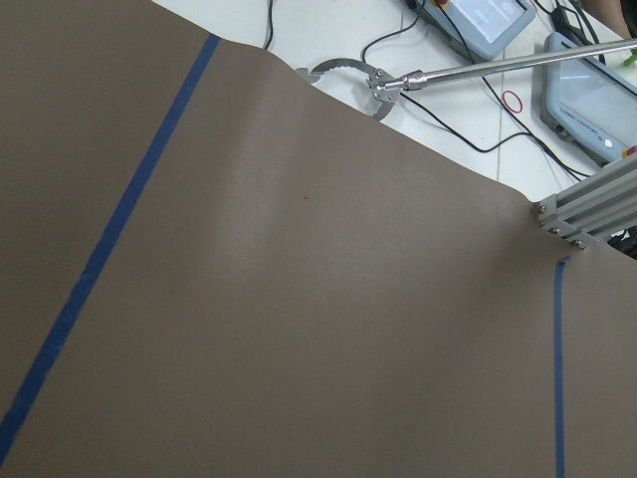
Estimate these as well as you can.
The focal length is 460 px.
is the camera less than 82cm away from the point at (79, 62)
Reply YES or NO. YES
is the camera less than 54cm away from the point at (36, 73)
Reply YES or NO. YES
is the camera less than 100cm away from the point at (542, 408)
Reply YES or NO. YES
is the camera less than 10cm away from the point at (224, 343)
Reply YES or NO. NO
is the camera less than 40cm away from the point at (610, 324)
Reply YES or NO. NO
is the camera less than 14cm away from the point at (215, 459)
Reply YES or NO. NO
